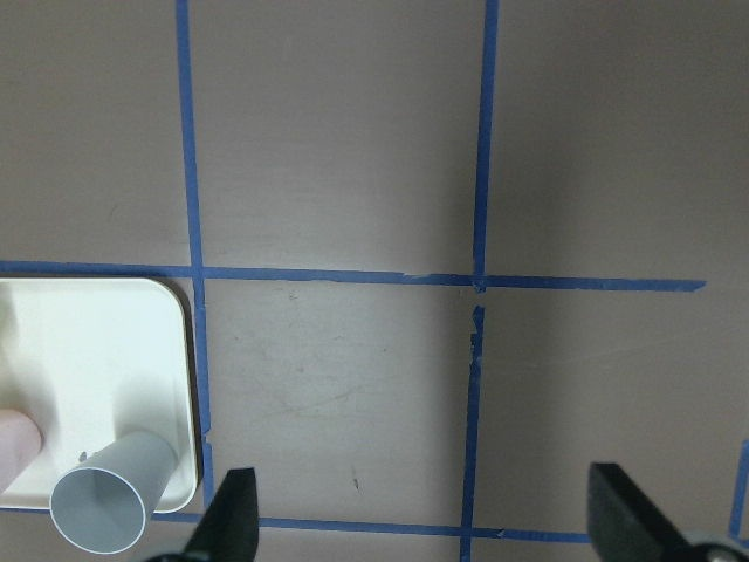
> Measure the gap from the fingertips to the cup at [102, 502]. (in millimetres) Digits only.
417
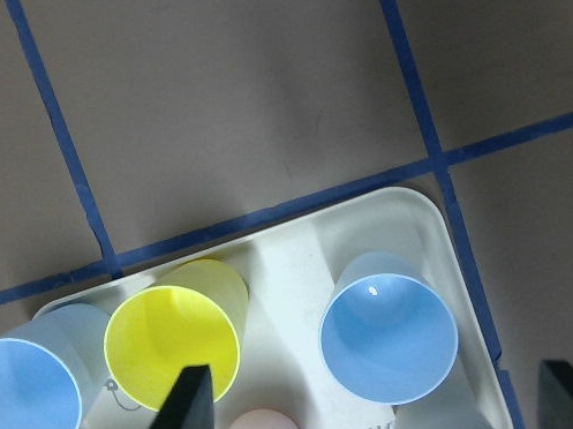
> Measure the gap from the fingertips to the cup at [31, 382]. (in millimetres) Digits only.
253
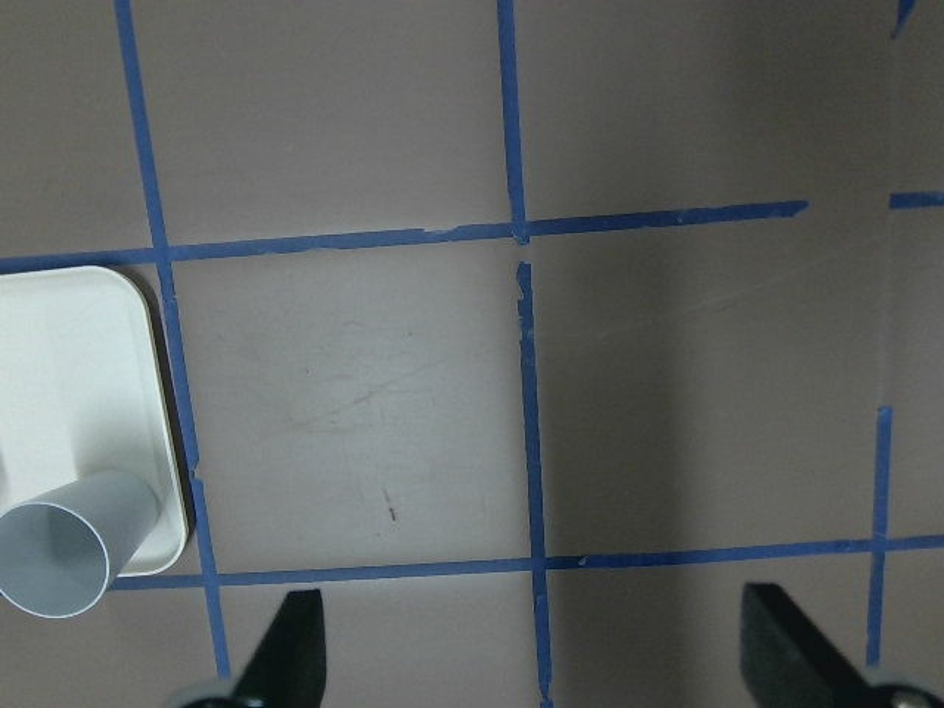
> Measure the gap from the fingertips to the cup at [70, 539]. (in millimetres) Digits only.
425
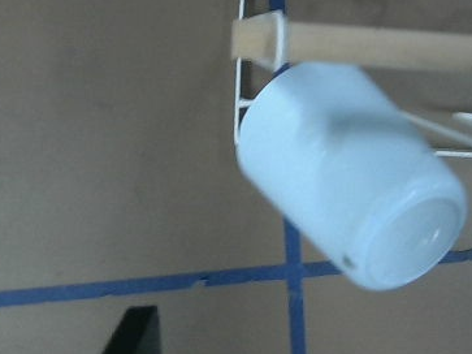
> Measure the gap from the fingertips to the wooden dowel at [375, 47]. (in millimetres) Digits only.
86
